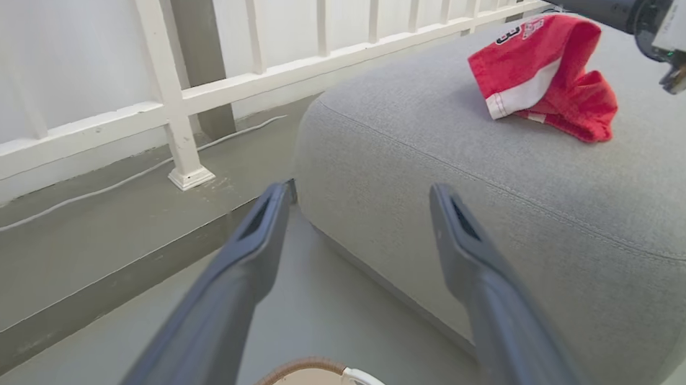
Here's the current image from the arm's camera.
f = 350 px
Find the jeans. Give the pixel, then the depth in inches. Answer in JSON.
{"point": null, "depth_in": null}
In this photo, does the white barred railing located at <318, 62> lie less than 80 inches from the point the shot was taken from? Answer in JSON.
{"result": true}
